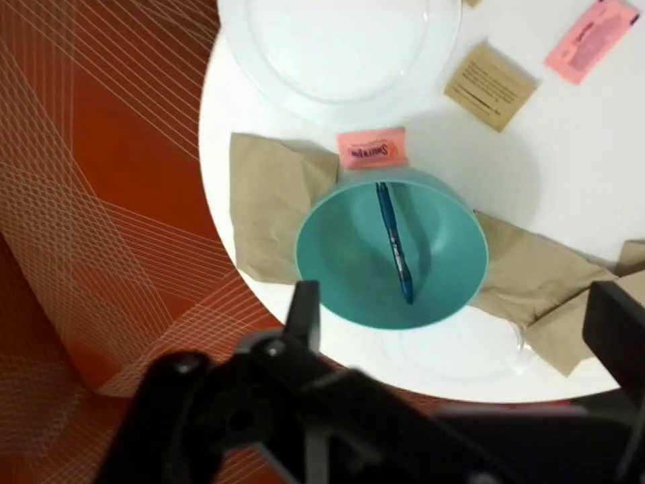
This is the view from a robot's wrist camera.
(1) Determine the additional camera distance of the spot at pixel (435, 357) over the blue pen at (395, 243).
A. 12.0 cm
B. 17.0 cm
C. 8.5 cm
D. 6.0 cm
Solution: A
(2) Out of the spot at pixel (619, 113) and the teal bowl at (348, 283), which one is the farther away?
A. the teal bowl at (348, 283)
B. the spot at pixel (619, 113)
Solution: A
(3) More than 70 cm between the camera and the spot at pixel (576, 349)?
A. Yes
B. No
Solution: B
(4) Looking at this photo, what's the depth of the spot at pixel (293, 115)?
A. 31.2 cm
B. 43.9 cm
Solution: B
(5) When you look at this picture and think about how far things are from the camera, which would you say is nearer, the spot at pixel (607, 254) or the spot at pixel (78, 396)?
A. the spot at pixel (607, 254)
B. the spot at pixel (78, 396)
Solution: A
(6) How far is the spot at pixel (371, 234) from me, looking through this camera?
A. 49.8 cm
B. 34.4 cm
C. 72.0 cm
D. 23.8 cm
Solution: A
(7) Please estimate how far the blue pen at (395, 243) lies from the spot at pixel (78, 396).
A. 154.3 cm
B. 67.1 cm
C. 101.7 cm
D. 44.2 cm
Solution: C
